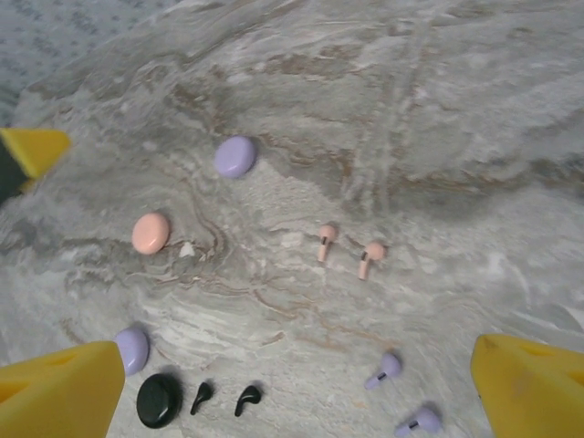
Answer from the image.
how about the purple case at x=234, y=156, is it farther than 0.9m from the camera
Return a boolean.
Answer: False
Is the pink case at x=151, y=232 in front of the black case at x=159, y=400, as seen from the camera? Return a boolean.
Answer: False
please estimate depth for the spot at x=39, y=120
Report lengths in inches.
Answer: Its depth is about 26.7in.
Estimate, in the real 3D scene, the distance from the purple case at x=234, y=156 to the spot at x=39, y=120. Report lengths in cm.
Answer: Estimated: 53.5cm.
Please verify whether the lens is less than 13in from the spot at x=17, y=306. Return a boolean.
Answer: False
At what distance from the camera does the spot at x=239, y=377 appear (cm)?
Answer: Depth: 32.6cm.
